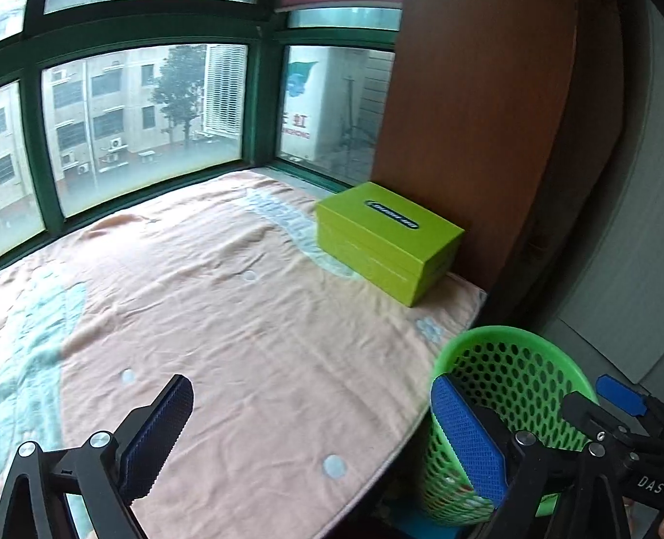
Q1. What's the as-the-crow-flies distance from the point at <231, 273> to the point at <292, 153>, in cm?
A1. That's roughly 81.4 centimetres.

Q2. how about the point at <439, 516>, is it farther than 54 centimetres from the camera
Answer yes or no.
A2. no

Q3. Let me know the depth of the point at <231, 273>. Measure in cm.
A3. Its depth is about 44.7 centimetres.

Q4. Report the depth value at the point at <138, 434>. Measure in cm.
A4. Roughly 6.2 centimetres from the viewpoint.

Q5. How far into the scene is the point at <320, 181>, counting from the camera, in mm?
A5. Maybe 802 millimetres.

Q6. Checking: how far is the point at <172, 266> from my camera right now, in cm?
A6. It's 44.2 centimetres away.

